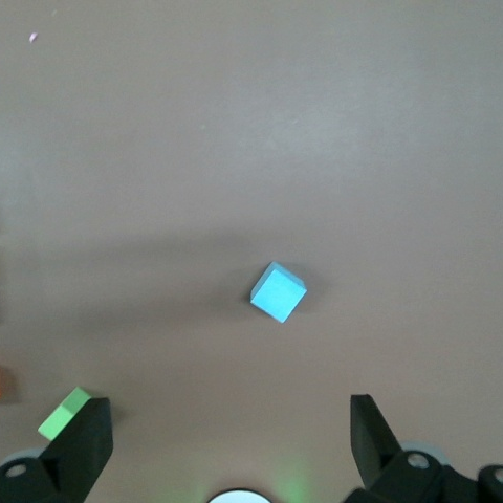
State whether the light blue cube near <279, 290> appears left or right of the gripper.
Right.
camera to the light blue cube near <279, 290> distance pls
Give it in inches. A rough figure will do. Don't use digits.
Twenty-four inches.
